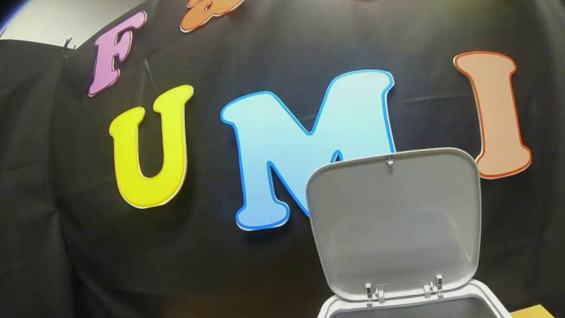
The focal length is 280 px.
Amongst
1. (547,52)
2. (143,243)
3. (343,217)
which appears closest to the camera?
(343,217)

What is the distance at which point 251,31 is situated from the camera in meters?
0.57

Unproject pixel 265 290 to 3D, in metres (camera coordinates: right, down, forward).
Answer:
(-0.048, 0.301, 0.512)

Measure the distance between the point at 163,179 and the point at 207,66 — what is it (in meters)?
0.30

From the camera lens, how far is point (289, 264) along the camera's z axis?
497 millimetres

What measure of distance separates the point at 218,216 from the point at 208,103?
266mm

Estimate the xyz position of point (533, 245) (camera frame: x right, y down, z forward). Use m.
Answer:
(0.499, 0.177, 0.357)

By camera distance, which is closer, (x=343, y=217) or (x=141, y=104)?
(x=343, y=217)

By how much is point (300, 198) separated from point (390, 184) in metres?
0.24

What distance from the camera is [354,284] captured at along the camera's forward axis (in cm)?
28.0

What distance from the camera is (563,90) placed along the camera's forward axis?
33.9 cm

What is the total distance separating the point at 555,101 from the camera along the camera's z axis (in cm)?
34.9

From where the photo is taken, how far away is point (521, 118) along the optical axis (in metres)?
0.38

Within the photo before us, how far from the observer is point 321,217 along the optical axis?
0.28 m

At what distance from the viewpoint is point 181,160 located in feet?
1.86

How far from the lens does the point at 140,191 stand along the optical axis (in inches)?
23.41

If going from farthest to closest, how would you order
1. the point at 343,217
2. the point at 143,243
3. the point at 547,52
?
the point at 143,243 > the point at 547,52 > the point at 343,217

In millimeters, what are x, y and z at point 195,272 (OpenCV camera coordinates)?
(-211, 275, 560)

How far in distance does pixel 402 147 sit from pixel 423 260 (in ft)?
0.81

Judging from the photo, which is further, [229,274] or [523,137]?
[229,274]

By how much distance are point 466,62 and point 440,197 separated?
366 millimetres

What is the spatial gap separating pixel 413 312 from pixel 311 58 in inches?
20.17
